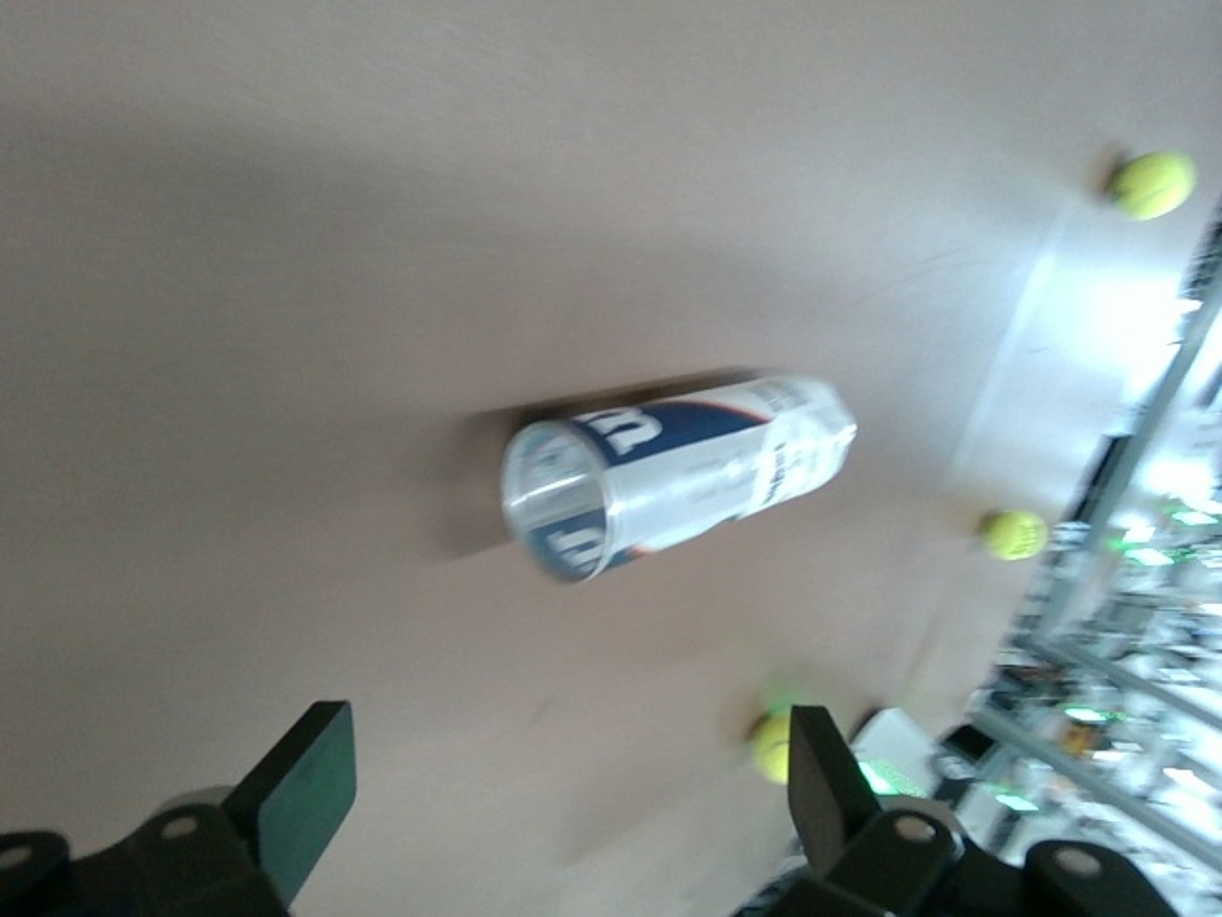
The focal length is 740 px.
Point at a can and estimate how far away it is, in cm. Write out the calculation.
Location: (674, 474)
Opposite edges: (666, 400), (693, 537)
Apparent size = sqrt((693 - 666)**2 + (537 - 400)**2) = 140 px
Physical size ~ 6.9 cm
Depth = focal length * physical size / apparent size = 740 * 6.9 / 140 = 36.5 cm
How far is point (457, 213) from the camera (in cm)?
28.7
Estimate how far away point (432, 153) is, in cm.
27.1
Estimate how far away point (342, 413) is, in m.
0.289
